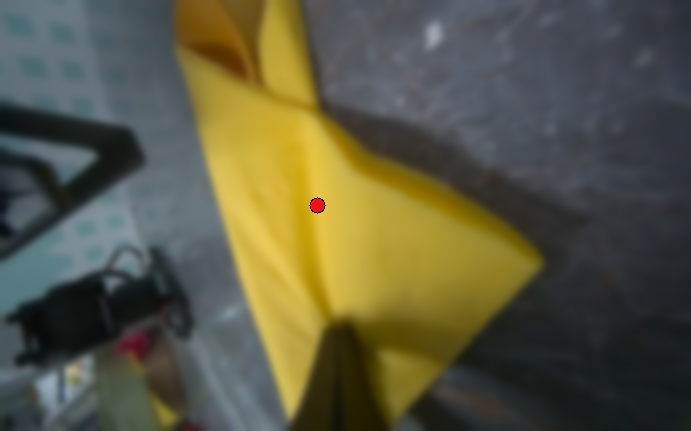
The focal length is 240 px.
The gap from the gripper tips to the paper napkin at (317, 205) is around 2.1 in.
